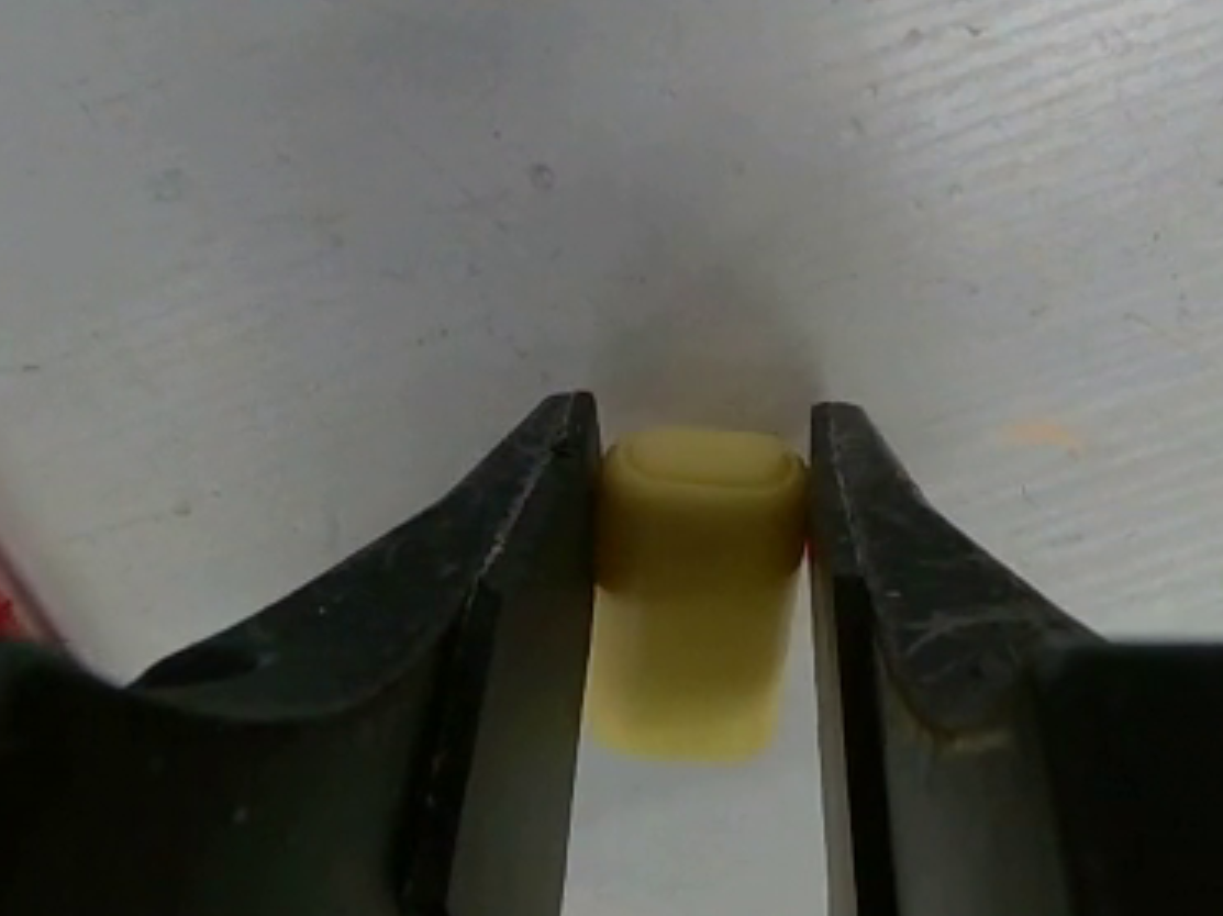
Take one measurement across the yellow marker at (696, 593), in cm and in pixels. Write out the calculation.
Actual span ≈ 4.0 cm
Edge pixels: (688, 759), (705, 430)
Span in the image = √((705 - 688)² + (759 - 430)²) = 329 px
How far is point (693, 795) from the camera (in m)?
0.187
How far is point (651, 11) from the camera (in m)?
0.137
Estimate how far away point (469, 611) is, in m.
0.086
